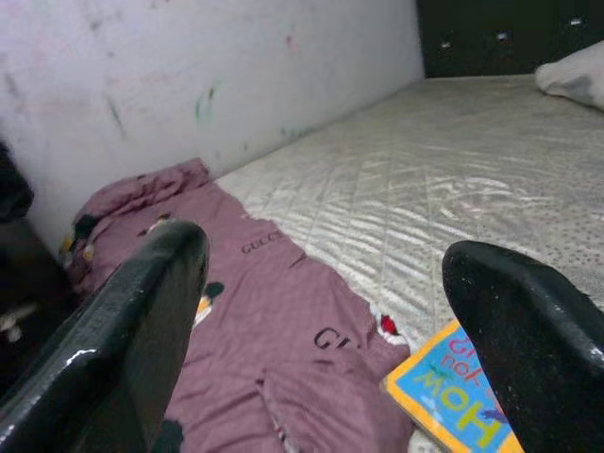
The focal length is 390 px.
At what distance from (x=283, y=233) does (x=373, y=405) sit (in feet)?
1.79

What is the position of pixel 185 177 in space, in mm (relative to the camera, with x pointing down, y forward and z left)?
(-169, 1329, 409)

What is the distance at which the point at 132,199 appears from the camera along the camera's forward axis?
50.62 inches

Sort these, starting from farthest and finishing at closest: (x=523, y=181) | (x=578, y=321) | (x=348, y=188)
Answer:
(x=348, y=188) > (x=523, y=181) > (x=578, y=321)

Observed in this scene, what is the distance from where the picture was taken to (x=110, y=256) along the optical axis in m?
1.07

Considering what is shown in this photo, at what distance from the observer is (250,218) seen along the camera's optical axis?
3.379 feet

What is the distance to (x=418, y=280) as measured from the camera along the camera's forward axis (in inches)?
26.82

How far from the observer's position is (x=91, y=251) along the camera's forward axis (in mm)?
1194

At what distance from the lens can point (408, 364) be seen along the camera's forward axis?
20.37 inches

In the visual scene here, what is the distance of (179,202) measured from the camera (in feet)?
4.14

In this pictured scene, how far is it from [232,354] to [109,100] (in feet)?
3.36

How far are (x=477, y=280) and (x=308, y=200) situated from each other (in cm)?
100.5

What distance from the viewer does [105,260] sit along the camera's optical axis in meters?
1.07

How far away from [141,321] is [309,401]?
0.44m

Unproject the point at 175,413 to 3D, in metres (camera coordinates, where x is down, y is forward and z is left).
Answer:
(0.280, 0.570, 0.191)

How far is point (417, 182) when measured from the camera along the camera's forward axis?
0.99m

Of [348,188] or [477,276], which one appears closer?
[477,276]

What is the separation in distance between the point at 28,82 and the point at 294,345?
1141 mm

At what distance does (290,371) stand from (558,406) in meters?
0.47

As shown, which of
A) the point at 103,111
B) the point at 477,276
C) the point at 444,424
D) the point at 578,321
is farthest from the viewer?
the point at 103,111

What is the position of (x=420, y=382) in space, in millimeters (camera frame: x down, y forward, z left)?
(202, 492, -151)

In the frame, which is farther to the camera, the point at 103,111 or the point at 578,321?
the point at 103,111

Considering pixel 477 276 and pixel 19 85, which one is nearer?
pixel 477 276
